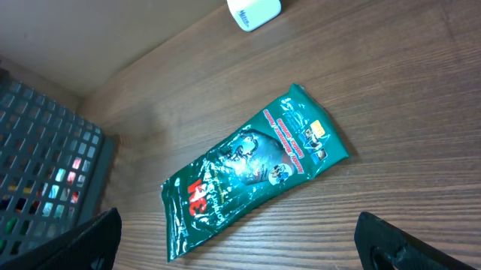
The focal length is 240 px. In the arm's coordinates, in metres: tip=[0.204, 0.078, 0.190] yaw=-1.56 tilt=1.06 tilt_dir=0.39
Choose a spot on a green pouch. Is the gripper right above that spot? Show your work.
Green pouch: at (282, 148)
Going straight down, the gripper lands at: (350, 253)
Error right in the image ~ -0.057 m
Error up in the image ~ 0.126 m
Image right, in the arm's axes = (cos(yaw), sin(yaw)) = (cos(-1.56), sin(-1.56)) = (0.011, -1.000)
Image up, in the arm's axes = (-sin(yaw), cos(yaw)) = (1.000, 0.011)
Move = error right * image right + error up * image up = -0.057 * (0.011, -1.000) + 0.126 * (1.000, 0.011) = (0.125, 0.058) m
Target = tip + move = (0.204, 0.078) + (0.125, 0.058) = (0.329, 0.136) m
Length of the move = sqrt(0.125**2 + 0.058**2) = 0.138 m
Lined up (within 0.02 m)? 0.138 >= 0.02, so no
